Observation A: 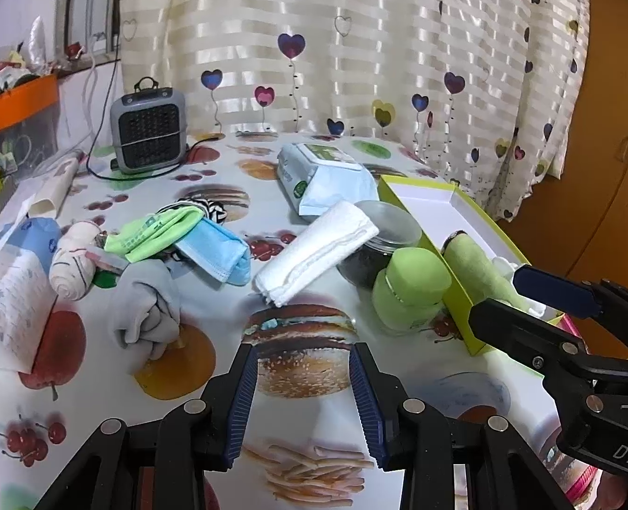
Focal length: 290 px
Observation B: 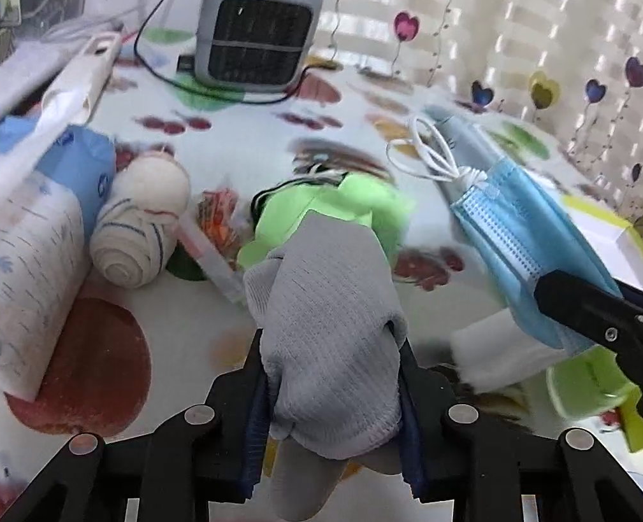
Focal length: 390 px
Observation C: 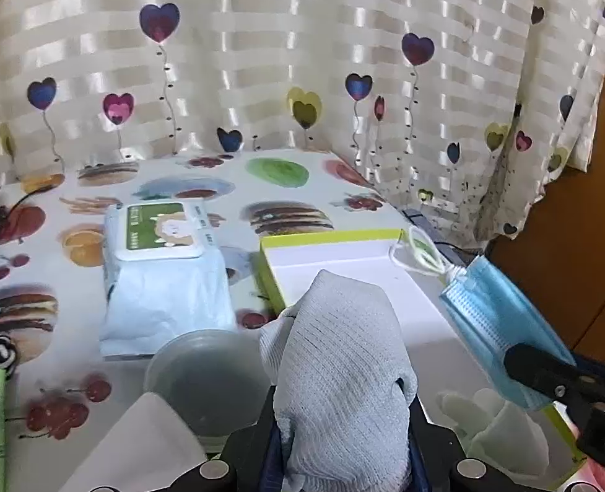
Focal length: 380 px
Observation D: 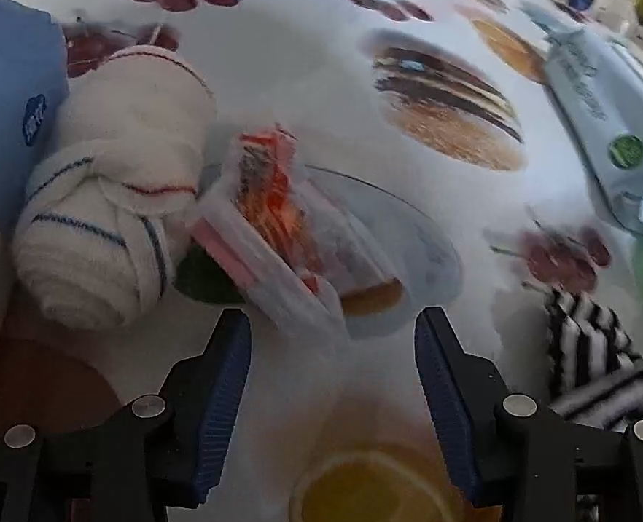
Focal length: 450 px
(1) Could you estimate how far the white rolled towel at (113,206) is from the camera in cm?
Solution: ~9.4 centimetres.
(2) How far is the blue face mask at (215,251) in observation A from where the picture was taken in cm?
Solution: ~20.8 centimetres.
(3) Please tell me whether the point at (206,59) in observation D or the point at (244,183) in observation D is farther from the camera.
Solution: The point at (206,59) in observation D.
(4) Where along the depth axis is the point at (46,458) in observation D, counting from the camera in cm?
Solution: ~6.9 centimetres.
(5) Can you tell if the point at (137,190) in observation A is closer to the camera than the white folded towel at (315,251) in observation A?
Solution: No.
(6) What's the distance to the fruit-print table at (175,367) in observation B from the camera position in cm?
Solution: ~18.3 centimetres.
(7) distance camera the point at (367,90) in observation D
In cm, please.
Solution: ~20.6 centimetres.
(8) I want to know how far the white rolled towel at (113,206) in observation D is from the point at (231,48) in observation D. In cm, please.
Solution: ~13.2 centimetres.
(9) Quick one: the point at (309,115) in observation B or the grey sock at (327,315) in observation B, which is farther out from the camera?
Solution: The point at (309,115) in observation B.
